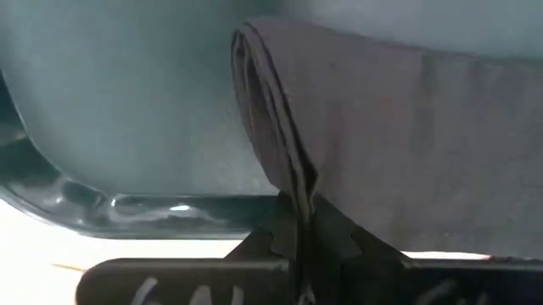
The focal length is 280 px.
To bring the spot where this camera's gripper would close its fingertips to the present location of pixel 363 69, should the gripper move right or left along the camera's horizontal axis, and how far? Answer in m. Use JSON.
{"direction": "right", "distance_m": 0.039}

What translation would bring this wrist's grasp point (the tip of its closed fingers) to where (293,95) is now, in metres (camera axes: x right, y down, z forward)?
(0.000, -0.049, 0.034)

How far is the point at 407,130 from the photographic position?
16.5 centimetres

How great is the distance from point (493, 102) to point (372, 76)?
80 mm

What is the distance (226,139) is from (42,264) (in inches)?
7.00

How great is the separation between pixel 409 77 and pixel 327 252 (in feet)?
0.402

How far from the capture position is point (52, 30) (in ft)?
0.428

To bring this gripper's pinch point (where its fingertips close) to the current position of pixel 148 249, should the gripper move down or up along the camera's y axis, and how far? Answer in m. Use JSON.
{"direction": "down", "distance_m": 0.052}

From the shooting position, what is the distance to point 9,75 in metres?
0.138

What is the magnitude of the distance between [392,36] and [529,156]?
13.0cm

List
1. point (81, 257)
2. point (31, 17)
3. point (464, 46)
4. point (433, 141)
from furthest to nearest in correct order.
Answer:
1. point (81, 257)
2. point (433, 141)
3. point (464, 46)
4. point (31, 17)

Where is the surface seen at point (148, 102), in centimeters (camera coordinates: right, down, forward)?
(-6.8, -2.8, 15.1)

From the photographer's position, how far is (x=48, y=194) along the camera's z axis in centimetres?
15.8

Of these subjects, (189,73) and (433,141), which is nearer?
(189,73)

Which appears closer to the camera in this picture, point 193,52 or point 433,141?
point 193,52

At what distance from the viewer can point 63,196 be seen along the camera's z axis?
161mm

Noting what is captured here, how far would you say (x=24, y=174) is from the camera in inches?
5.97

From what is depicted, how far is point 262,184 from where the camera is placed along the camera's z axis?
0.596 feet

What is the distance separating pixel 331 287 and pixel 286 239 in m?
0.017

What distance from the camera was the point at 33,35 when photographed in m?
0.131

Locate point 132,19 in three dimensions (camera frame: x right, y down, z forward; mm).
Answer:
(-67, -65, 131)

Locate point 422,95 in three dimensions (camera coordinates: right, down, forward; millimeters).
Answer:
(86, -34, 157)

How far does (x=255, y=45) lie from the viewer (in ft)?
0.397

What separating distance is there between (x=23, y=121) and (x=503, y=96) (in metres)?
0.273

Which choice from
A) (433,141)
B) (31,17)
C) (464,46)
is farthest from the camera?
(433,141)

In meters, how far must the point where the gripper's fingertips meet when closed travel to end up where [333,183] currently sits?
0.068

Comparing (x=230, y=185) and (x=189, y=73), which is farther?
(x=230, y=185)
